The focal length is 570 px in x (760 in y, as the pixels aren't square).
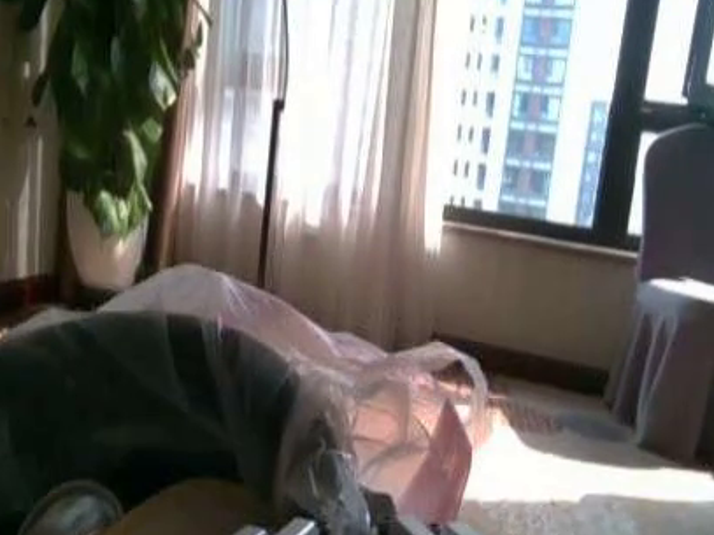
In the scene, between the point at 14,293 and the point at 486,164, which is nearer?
the point at 14,293

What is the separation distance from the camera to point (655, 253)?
2.380 metres

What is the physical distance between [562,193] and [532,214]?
0.143 metres

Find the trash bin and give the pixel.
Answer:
(55,420)

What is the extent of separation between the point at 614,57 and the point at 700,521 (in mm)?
1630

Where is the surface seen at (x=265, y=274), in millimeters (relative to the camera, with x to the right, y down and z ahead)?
(-442, 28, 2694)

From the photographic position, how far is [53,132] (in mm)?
2488

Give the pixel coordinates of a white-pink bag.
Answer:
[427, 441]

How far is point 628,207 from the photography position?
8.707ft

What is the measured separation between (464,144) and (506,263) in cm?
48.1

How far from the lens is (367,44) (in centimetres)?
262.2

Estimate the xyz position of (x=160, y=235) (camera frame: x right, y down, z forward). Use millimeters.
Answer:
(-973, -116, 2742)

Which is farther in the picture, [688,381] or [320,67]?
[320,67]

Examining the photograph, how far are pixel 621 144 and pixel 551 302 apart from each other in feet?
1.998

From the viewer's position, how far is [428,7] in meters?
2.538

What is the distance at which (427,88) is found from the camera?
2.553 m

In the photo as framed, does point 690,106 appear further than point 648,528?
Yes

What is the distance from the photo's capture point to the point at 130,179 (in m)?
2.114

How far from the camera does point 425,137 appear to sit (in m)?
2.565
